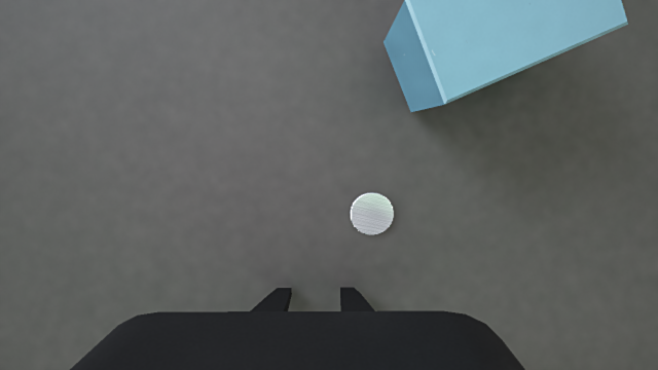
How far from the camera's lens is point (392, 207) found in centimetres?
15.5

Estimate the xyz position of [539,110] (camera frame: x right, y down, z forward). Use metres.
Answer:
(0.091, -0.032, 0.148)

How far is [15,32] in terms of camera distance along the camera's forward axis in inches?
5.87

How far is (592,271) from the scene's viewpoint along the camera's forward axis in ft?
0.52

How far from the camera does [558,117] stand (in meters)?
0.15

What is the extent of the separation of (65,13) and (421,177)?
0.17 meters

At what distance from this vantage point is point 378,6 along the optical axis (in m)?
0.14

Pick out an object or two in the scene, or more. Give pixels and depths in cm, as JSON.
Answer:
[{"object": "coin", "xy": [371, 213], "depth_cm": 15.5}, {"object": "block", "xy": [485, 41], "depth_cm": 9.7}]

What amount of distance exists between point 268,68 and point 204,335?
0.360ft

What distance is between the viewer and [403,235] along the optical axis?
6.25 inches

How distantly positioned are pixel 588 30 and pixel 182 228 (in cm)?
17.0

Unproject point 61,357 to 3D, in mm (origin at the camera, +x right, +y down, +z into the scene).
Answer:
(-138, 89, 175)

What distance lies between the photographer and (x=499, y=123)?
149mm

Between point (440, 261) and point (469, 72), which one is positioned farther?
point (440, 261)

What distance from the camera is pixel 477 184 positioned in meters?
0.15

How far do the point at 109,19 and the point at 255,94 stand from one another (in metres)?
0.07
